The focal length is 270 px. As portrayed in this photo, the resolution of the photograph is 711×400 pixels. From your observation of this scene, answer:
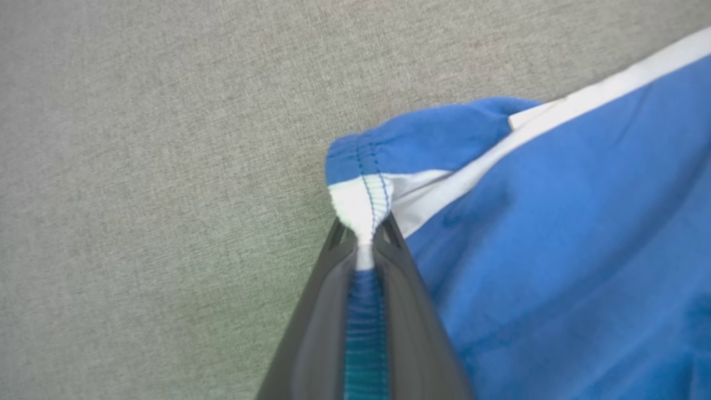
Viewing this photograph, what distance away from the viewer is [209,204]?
0.390 ft

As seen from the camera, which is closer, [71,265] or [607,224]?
[607,224]

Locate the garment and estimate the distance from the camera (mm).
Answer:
(556,221), 98 mm

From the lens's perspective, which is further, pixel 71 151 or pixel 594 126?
pixel 71 151

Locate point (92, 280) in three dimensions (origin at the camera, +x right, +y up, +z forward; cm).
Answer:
(-12.3, -4.3, 12.5)

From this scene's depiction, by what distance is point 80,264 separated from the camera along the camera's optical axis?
0.127 m

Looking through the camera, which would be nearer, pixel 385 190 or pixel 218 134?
pixel 385 190

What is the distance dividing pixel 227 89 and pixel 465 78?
10.2 cm

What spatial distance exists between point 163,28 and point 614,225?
212 mm

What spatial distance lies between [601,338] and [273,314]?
12.2 cm

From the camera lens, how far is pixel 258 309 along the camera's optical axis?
0.376ft

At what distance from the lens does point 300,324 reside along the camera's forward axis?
6.1 cm

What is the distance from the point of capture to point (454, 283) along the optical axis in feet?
0.318

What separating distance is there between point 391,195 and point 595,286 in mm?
81

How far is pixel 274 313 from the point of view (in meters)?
0.114

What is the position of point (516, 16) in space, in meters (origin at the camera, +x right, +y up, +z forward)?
(0.067, 0.070, 0.108)

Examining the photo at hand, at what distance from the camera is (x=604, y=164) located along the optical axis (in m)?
0.100

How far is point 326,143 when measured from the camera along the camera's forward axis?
0.114 metres
